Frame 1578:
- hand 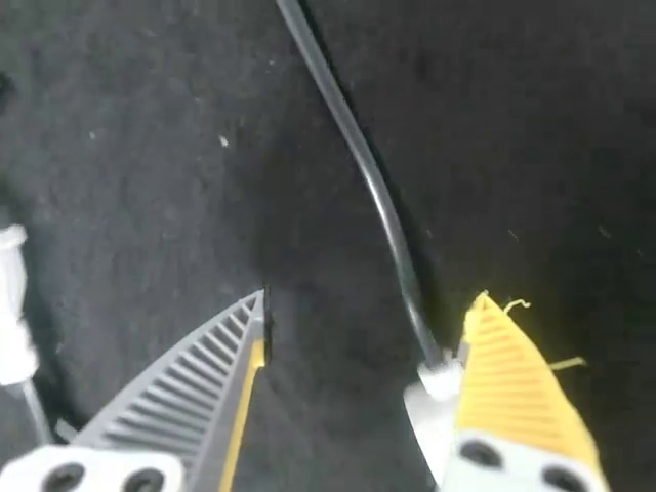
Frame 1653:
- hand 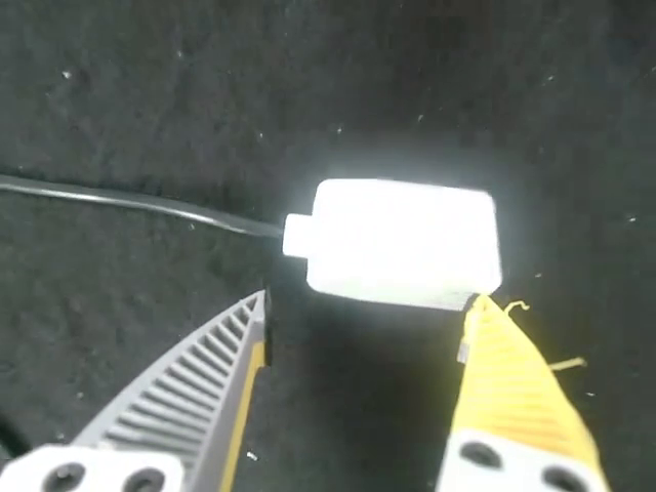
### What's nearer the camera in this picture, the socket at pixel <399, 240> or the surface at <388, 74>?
The socket at pixel <399, 240> sits closer.

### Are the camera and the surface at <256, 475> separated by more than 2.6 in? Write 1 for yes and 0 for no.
1

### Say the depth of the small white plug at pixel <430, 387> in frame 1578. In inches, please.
Its depth is about 5 in.

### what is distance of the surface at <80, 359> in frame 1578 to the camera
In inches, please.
Its depth is about 6 in.

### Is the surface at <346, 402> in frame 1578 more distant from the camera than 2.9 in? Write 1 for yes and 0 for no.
1

